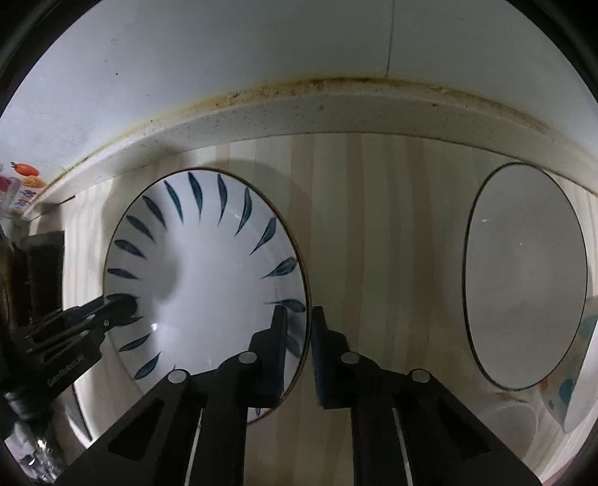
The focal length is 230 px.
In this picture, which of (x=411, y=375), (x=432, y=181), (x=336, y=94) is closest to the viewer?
(x=411, y=375)

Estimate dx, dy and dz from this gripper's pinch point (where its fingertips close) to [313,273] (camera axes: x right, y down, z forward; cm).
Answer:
(0.9, -2.3, 2.4)

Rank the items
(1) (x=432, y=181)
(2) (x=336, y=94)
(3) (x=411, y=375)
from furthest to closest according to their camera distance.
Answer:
(1) (x=432, y=181) → (2) (x=336, y=94) → (3) (x=411, y=375)

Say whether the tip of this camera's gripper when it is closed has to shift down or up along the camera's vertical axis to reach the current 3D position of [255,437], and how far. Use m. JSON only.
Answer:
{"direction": "down", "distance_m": 0.123}

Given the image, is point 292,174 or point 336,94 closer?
point 336,94

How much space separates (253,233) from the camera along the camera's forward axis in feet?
0.484

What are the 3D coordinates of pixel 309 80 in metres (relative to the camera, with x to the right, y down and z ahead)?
(0.008, -0.111, 0.118)

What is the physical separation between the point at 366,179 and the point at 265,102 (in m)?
0.088

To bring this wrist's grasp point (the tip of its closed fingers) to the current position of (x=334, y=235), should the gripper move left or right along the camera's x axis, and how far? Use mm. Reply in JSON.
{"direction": "right", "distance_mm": 23}

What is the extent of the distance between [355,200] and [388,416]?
0.436 ft

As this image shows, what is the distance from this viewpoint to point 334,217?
0.154m

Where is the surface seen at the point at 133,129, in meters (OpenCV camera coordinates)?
(-0.154, -0.115, 0.151)

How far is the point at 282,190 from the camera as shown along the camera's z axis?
162 millimetres

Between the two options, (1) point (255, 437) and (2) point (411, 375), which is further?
(1) point (255, 437)

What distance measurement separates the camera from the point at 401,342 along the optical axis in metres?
0.137

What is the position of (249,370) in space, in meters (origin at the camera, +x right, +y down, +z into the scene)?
(-0.016, 0.039, 0.068)

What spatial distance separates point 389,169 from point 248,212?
10.4cm

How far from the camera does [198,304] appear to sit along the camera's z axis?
164 millimetres

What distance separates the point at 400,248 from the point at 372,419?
0.387 feet

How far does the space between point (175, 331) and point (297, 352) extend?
0.367ft

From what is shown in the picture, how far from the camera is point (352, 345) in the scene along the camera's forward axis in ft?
0.469

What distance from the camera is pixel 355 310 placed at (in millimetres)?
145

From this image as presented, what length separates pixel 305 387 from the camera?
0.148m

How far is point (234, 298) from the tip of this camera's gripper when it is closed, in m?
0.053

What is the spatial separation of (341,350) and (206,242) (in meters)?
0.127

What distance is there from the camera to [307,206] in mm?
158
